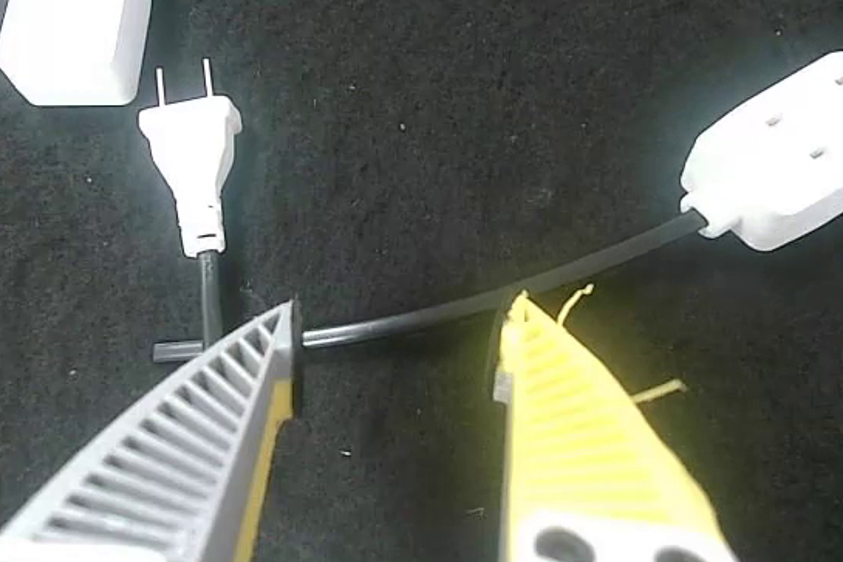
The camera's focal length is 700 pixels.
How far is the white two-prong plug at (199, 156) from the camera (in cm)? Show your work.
True size: about 1.9 cm
Endpoints: (160, 170), (233, 144)
Size in pixels = sqrt((233 - 160)^2 + (170 - 144)^2) = 77 px
Distance from the camera = focal length * true size / size in pixels = 700 * 1.9 / 77 = 17.3 cm
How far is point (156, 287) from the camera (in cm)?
18.1
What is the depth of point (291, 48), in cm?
20.5
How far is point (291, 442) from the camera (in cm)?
16.6
